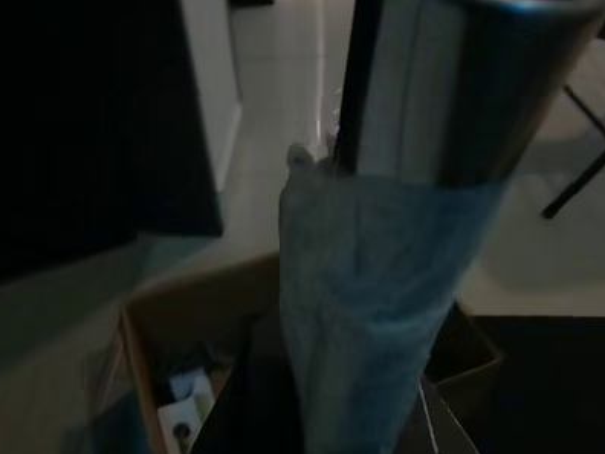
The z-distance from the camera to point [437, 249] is 0.06 m.
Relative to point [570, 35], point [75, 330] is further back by 0.87 m.
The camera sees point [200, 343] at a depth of 0.85 m.
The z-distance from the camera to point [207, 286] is 0.80 m.
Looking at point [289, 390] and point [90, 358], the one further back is point [90, 358].
